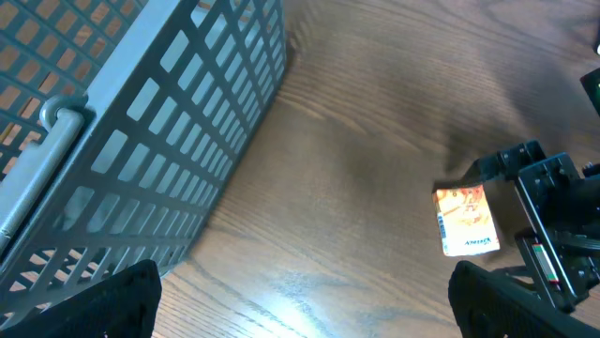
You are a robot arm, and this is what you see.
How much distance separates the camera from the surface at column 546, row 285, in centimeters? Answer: 23.9 cm
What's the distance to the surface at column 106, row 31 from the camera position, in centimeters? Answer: 41.7 cm
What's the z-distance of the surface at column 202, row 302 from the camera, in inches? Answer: 14.7 in
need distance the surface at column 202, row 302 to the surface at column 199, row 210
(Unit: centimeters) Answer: 12.4 cm
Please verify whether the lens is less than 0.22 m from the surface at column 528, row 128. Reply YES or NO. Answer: NO
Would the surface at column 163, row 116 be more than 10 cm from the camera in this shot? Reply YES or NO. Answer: YES
